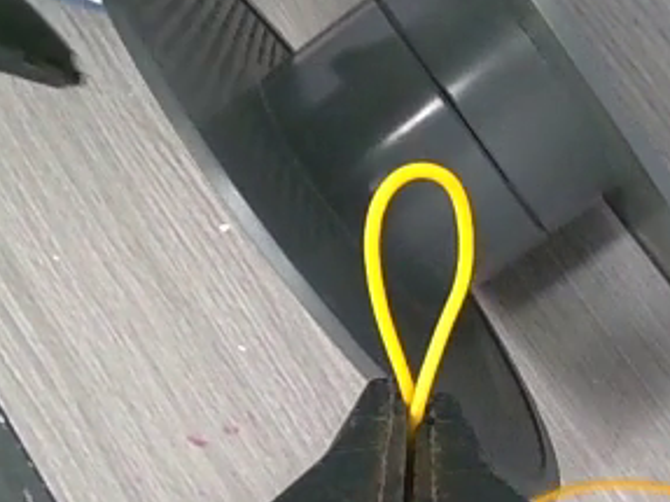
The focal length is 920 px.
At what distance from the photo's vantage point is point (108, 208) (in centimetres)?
39.7

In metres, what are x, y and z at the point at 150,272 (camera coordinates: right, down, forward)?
(-0.076, 0.009, 0.389)

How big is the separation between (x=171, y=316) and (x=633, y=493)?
19.7cm

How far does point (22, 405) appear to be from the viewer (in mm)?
404

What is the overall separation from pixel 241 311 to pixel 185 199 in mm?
52

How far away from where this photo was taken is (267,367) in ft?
1.218

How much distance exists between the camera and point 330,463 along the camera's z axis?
108 millimetres

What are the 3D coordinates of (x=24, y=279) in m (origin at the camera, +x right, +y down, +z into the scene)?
(-0.132, 0.013, 0.407)

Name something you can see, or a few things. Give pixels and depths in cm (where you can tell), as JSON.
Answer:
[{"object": "hub", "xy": [449, 92], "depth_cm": 22.0}, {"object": "yellow cable", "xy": [421, 232]}]

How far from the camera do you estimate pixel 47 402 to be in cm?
40.1

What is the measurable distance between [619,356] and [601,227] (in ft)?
0.158

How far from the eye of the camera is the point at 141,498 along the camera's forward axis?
385 mm

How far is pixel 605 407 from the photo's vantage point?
330 millimetres

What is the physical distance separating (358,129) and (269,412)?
0.179 meters

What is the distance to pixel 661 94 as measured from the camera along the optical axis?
0.330m
